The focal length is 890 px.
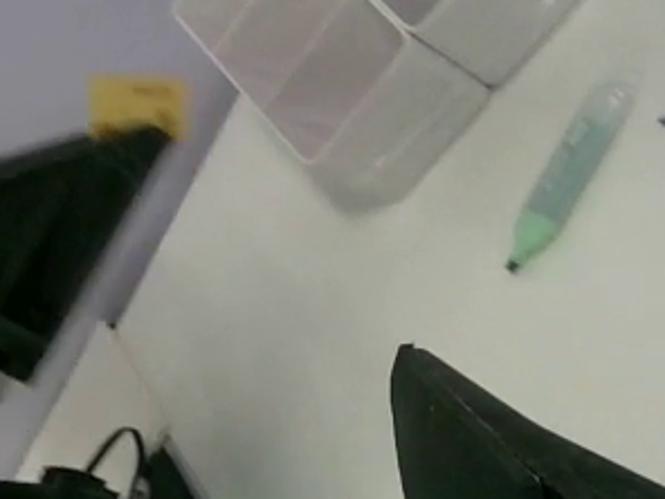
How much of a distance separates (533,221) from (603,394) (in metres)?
0.10

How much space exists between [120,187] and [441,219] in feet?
0.89

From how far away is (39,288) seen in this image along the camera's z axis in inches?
11.35

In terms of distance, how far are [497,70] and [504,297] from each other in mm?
132

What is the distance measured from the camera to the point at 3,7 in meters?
0.65

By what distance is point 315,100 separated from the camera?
535 millimetres

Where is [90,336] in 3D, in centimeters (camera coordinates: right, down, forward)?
(-22.3, 8.0, 80.2)

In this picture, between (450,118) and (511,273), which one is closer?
(511,273)

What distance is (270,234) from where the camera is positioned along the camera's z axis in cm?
64.7

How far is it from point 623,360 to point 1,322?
0.884ft

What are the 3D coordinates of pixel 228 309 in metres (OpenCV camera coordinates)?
(-0.078, 0.044, 0.657)

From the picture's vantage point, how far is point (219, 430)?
615mm

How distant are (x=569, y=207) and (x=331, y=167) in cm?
13.4

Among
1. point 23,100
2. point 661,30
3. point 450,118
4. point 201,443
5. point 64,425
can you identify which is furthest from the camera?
point 64,425

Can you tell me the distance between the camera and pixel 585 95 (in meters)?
0.47

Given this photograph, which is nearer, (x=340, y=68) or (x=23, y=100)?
(x=340, y=68)

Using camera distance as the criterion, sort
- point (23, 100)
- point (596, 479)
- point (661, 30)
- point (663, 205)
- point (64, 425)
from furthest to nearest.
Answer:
point (64, 425)
point (23, 100)
point (661, 30)
point (663, 205)
point (596, 479)

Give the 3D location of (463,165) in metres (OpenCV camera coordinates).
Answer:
(0.074, -0.048, 0.524)

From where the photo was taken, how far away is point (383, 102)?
1.636 feet

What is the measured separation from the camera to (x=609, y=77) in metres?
0.47

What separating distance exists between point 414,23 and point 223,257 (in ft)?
0.82

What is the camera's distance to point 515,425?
0.355 ft

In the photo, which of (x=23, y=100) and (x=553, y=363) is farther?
(x=23, y=100)
